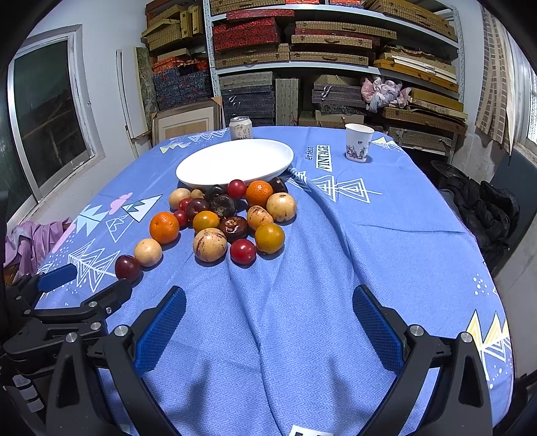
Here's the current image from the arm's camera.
If a person looks straight into the lens, is the red tomato seen at column 243, row 250 on their left side relative to the paper cup?
[A] yes
[B] no
=> B
The arm must reach the red tomato seen at column 243, row 250, starting from the paper cup; which direction across the image is that, left or right?
[A] left
[B] right
=> A
Cropping in from just one edge, from which edge, bottom or top, would the paper cup survive longer than the red tomato seen at column 243, row 250?
[A] bottom
[B] top
=> A
Using a depth slice that isolates whichever of the paper cup and the speckled pale fruit seen at column 148, row 250 is nearer, would the slice exclude the speckled pale fruit seen at column 148, row 250?
[A] yes
[B] no
=> B
